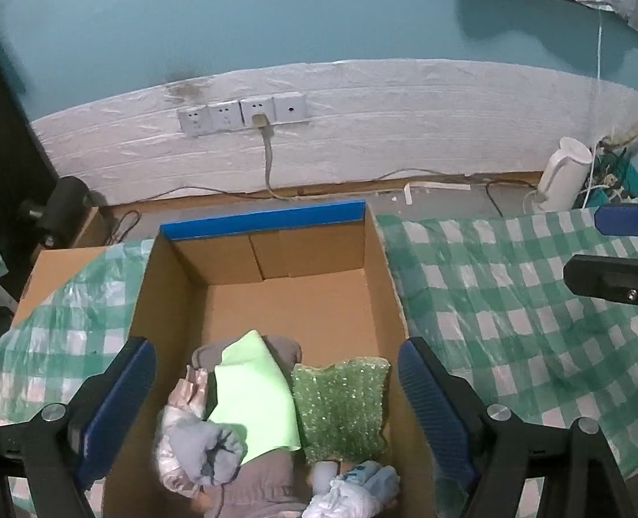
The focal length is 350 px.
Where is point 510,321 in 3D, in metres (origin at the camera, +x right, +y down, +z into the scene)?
(0.237, 0.078, 0.381)

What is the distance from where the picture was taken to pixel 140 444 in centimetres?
24.1

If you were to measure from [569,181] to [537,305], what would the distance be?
2.254ft

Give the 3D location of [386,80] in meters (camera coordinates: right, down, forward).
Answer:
(0.182, -0.446, 0.798)

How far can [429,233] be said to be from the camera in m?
0.444

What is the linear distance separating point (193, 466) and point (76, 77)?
957 mm

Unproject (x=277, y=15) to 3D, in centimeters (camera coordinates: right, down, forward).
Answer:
(-7.7, -54.6, 65.0)

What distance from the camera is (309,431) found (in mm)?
272

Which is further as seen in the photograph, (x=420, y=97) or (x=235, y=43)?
(x=420, y=97)

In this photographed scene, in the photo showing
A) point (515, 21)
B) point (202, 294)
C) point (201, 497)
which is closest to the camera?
point (201, 497)

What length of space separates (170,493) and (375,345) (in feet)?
0.866

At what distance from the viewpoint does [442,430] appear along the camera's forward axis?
8.0 cm

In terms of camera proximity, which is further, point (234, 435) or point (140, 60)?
point (140, 60)

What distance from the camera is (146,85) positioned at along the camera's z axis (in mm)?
740

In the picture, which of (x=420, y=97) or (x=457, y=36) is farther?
(x=420, y=97)

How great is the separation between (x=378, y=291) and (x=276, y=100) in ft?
2.184

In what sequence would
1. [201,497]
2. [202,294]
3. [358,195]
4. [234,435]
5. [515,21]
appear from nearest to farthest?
[234,435]
[201,497]
[202,294]
[515,21]
[358,195]

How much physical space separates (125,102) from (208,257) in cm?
67.7

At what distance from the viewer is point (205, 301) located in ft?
1.369

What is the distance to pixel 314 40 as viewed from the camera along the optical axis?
70.5 centimetres

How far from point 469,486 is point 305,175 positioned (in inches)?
39.64

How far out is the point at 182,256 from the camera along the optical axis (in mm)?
388

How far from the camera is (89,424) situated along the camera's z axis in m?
0.062
